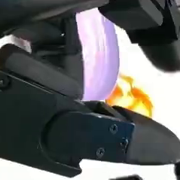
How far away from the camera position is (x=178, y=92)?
2.641ft

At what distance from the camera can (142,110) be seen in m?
0.46

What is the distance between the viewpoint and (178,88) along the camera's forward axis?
0.81m

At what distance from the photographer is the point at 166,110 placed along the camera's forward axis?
69.5 centimetres

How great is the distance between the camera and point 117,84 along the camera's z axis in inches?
17.75

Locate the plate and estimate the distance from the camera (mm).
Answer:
(99, 52), 456 mm

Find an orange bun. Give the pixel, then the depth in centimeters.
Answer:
(130, 97), 45.9 centimeters

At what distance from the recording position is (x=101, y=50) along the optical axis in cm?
45.9

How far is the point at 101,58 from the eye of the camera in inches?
17.99

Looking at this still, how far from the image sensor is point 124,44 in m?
0.57
